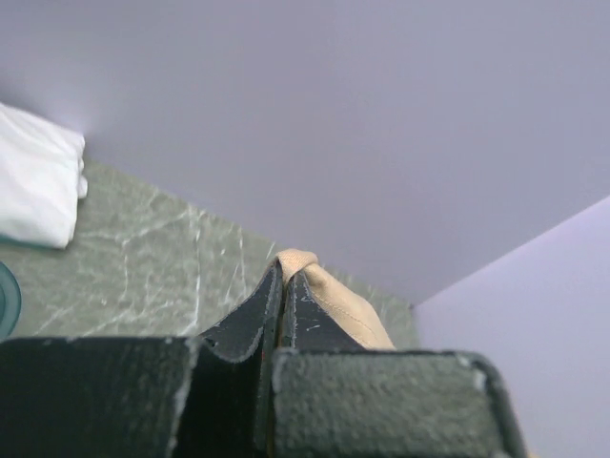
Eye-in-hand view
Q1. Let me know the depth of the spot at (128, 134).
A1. Roughly 26.1 in.

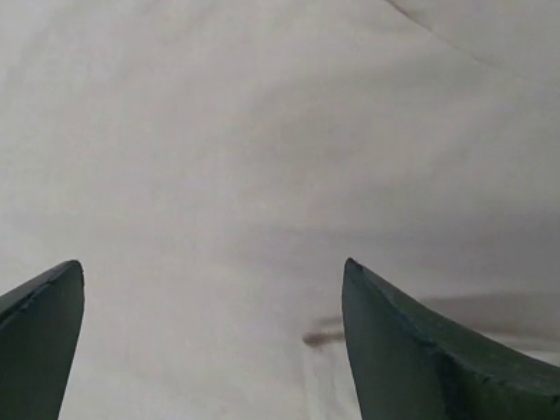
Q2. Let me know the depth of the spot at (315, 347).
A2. Roughly 8.6 in.

